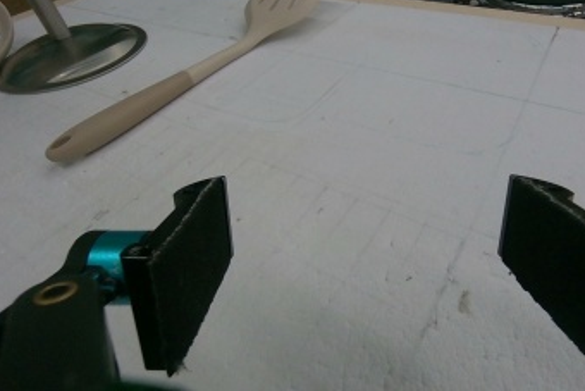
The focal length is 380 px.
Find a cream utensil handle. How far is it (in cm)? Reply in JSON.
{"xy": [107, 124], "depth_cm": 25.7}
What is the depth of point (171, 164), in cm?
24.1
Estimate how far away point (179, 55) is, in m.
0.357
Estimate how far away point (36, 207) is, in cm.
22.5
